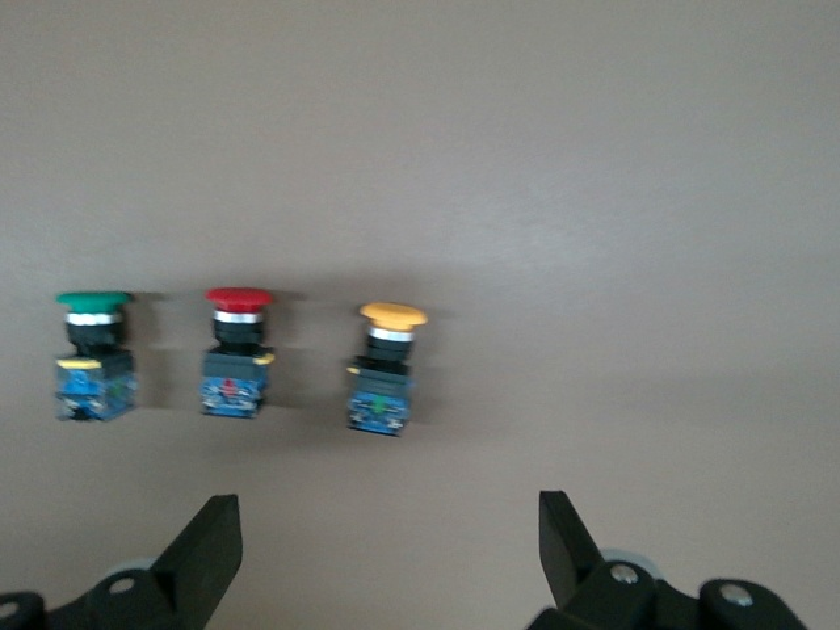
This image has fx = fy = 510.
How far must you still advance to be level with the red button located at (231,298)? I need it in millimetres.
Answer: Roughly 148 mm.
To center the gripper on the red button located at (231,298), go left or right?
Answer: Left, judging by the image.
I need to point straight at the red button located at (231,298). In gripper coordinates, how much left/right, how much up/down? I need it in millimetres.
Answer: It's 102 mm left and 54 mm up in the gripper's frame.
